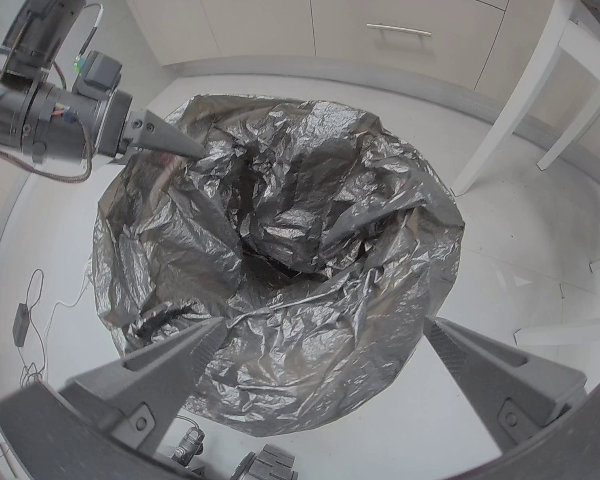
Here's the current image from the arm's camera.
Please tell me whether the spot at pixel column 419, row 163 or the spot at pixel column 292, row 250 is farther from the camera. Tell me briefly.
My answer is the spot at pixel column 292, row 250.
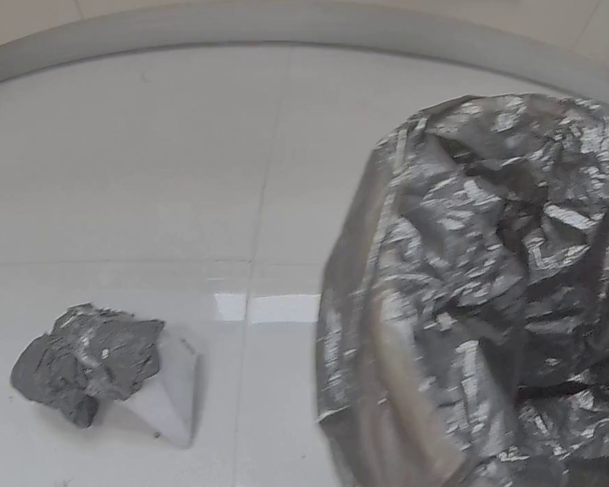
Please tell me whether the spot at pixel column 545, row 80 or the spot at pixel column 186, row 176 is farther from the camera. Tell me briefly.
My answer is the spot at pixel column 545, row 80.
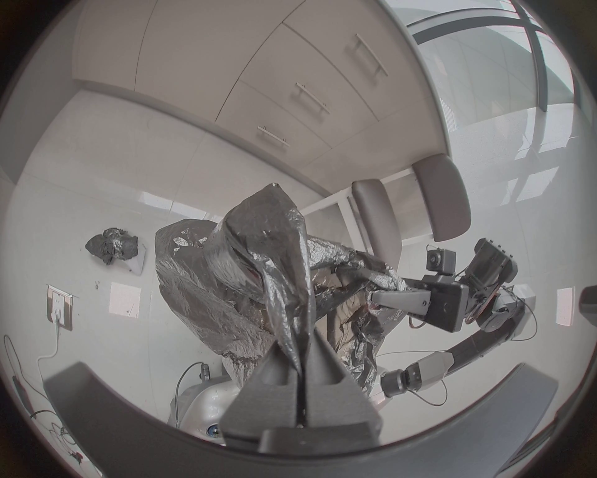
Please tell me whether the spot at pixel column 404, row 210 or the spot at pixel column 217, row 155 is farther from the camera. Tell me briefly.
My answer is the spot at pixel column 404, row 210.
